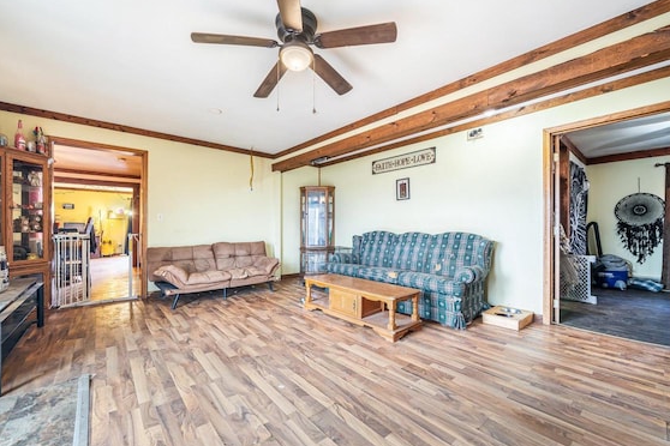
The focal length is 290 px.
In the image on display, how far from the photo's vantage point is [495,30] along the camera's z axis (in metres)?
2.18

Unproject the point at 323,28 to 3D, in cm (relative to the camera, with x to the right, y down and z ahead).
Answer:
(-9, -142, 215)

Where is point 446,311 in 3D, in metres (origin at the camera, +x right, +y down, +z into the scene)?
(1.19, 0.96, 3.16)

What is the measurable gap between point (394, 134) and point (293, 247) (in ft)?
11.0

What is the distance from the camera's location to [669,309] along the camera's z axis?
3728 millimetres

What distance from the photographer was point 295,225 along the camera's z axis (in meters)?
6.03

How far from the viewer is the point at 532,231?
11.0 feet

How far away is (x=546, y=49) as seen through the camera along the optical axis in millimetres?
2355

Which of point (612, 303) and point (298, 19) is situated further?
point (612, 303)

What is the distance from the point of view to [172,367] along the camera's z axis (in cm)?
216

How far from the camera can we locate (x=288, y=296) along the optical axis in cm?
434

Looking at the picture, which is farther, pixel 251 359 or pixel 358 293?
pixel 358 293

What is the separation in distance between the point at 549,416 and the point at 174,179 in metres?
5.11

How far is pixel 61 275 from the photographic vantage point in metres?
4.14

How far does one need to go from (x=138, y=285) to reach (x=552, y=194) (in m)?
6.39

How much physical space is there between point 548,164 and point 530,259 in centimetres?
105

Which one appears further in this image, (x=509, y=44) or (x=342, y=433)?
(x=509, y=44)

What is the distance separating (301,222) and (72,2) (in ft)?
14.4

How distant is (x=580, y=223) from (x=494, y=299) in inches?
106

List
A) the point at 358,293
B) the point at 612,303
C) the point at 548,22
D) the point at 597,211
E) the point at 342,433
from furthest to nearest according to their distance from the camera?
the point at 597,211 > the point at 612,303 > the point at 358,293 > the point at 548,22 > the point at 342,433

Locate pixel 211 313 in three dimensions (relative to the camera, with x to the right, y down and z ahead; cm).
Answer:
(-153, 113, 350)

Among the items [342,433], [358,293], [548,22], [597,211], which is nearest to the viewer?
[342,433]

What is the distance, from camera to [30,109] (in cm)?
343
